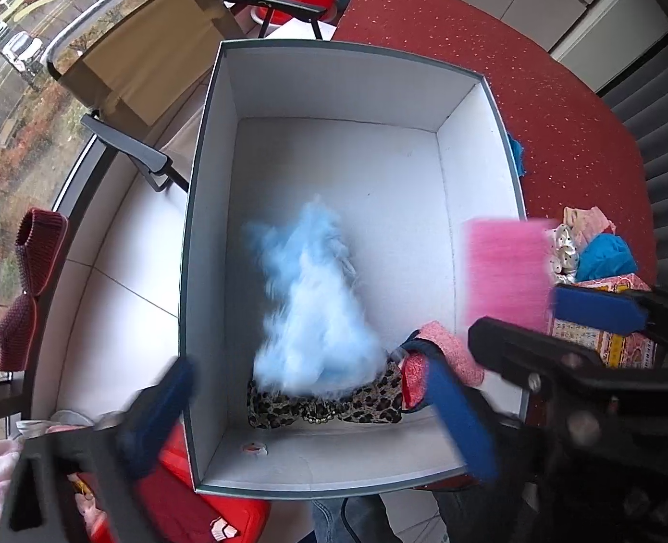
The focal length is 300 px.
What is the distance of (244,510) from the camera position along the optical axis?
402 millimetres

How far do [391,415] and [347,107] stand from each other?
0.240 metres

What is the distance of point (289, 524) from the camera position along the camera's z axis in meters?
0.608

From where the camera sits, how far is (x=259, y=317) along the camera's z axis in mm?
210

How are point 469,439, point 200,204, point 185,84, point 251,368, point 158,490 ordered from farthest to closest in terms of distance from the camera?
1. point 185,84
2. point 158,490
3. point 251,368
4. point 200,204
5. point 469,439

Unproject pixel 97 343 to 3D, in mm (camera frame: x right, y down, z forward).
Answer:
(-683, 210, 637)

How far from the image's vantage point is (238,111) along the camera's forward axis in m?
0.218

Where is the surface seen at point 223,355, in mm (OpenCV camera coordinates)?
(-78, 60, 193)

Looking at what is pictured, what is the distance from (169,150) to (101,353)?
0.609 m

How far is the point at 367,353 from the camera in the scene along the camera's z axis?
0.498 feet

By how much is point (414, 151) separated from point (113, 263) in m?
0.828

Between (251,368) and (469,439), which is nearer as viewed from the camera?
(469,439)

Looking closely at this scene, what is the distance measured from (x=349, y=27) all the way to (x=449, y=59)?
0.430ft

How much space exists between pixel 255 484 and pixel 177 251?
28.19 inches

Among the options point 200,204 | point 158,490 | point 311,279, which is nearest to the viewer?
point 200,204

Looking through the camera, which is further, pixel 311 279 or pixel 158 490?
pixel 158 490

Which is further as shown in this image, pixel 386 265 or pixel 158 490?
pixel 158 490

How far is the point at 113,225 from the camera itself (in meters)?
0.686

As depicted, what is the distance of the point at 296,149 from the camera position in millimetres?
232

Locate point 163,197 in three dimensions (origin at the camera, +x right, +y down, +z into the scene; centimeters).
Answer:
(-47.8, -21.4, 71.8)

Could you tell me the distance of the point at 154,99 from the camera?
0.437m

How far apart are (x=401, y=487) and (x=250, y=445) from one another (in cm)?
10.2

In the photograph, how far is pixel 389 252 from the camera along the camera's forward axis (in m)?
0.232
